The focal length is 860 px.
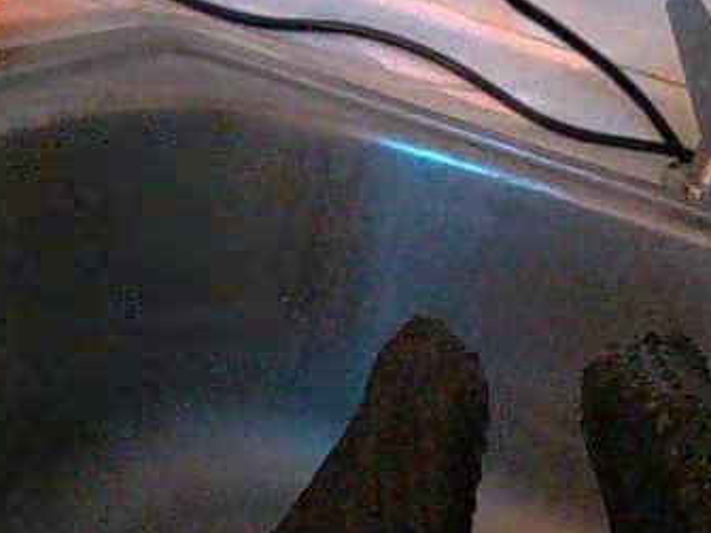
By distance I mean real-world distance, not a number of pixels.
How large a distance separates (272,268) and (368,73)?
0.117 m

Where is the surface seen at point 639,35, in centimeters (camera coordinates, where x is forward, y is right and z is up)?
(40.2, 14.0, 11.4)

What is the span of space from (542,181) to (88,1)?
0.728 feet

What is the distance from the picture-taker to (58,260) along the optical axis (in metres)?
0.302

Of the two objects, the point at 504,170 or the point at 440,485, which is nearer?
the point at 440,485

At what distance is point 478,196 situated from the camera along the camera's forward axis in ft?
1.165

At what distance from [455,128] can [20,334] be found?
189 millimetres

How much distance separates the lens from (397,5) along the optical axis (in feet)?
1.415

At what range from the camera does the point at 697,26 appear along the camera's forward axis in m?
0.320

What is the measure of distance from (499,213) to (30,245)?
178mm

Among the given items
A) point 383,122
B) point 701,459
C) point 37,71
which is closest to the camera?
point 701,459

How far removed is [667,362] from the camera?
8.6 centimetres

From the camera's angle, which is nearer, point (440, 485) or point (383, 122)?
point (440, 485)

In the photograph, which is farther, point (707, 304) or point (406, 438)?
point (707, 304)

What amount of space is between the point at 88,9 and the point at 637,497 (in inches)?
14.75

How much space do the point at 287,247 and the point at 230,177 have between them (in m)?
0.038

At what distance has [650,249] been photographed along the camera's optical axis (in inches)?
13.47

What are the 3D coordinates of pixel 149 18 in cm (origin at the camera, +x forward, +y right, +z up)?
(41.2, -9.3, 11.5)

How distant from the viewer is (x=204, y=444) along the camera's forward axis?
37.7cm

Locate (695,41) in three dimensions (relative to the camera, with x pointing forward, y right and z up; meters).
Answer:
(0.322, 0.135, 0.090)

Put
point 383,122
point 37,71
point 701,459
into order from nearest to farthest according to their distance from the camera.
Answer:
point 701,459
point 37,71
point 383,122

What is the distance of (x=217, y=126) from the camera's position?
34.3 cm

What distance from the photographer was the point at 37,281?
295 mm
